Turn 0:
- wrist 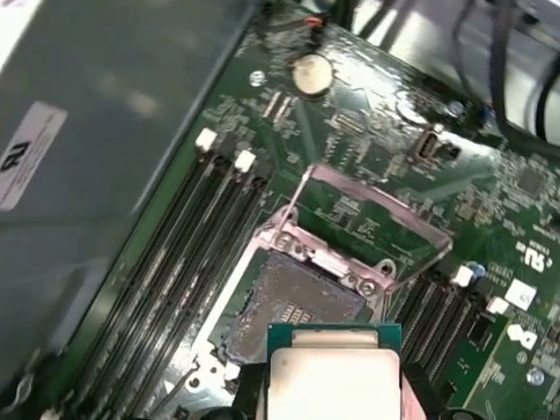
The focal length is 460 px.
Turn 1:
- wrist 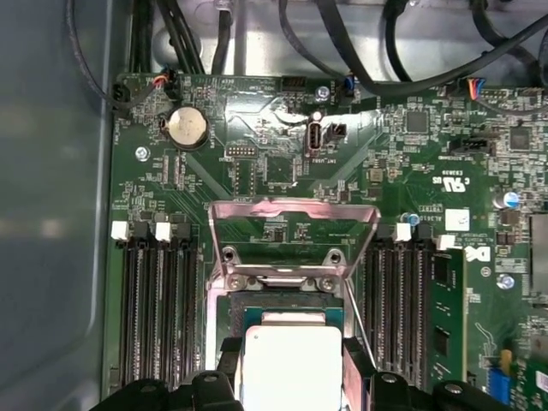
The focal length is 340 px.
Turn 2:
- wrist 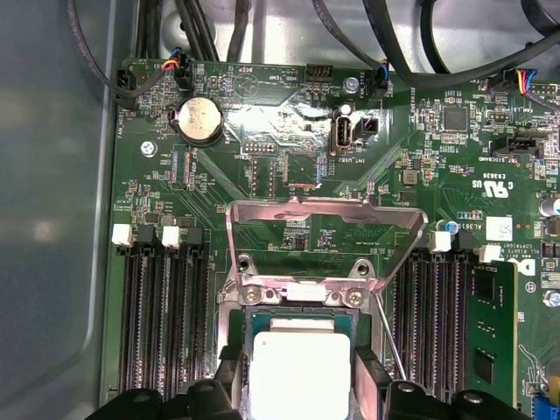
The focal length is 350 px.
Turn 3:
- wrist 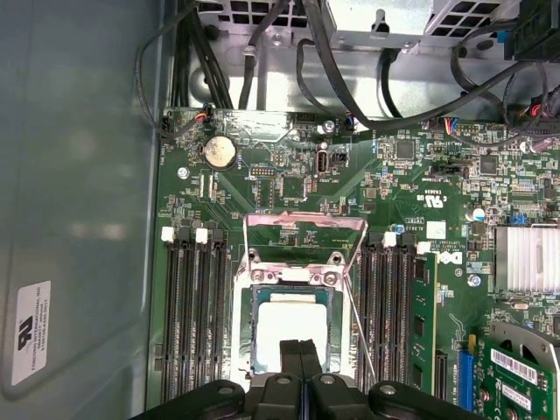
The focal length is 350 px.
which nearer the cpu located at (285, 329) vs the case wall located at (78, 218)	The case wall.
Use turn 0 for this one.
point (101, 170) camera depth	0.167 meters.
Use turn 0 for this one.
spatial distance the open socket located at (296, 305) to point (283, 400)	0.078 meters.
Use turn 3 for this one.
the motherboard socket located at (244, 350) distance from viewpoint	0.221 meters.
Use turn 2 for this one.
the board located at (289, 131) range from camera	0.165 meters.
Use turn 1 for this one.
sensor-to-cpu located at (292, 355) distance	0.146 meters.
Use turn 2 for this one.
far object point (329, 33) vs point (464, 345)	Point (329, 33).
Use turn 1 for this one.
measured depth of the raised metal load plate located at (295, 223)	0.179 meters.
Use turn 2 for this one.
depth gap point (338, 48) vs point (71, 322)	0.046 meters.
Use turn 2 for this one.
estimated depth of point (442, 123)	0.168 meters.
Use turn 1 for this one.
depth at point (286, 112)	0.182 meters.
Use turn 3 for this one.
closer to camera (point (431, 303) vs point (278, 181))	Point (431, 303).
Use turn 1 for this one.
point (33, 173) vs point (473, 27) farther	Point (473, 27).
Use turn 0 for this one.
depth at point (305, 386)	0.149 meters.
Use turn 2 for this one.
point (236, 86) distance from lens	0.165 meters.
